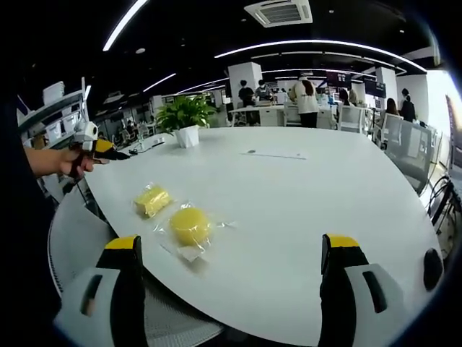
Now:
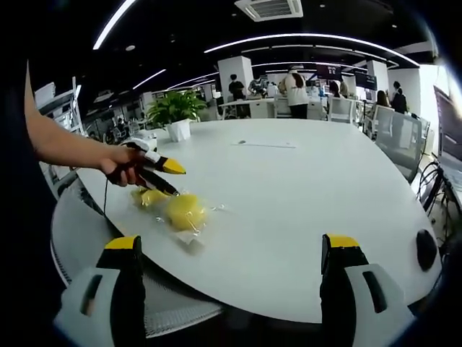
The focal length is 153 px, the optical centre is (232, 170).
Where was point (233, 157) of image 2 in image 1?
[242, 167]
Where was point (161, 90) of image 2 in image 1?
[171, 94]
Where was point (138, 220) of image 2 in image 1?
[141, 230]
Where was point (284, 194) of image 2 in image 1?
[294, 211]
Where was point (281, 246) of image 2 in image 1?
[289, 267]
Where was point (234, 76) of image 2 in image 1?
[245, 82]
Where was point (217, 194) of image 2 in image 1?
[224, 208]
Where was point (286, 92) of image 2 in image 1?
[297, 100]
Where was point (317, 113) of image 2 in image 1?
[326, 122]
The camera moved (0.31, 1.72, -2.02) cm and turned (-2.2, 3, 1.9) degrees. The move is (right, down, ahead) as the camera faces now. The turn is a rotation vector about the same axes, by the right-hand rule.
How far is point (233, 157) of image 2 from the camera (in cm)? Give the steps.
Match in image 1: (242, 167)
Lens distortion: small
With the camera's turn undone = (242, 167) rotated by (2.2, -3, -1.9) degrees = (234, 161)
Shift in y = 161 - 157 = 4 px, too small to triangulate
Estimated depth ≈ 57.3 cm
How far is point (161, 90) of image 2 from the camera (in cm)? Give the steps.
Match in image 1: (171, 94)
Lens distortion: too large to triangulate
Estimated depth ≈ 545.5 cm
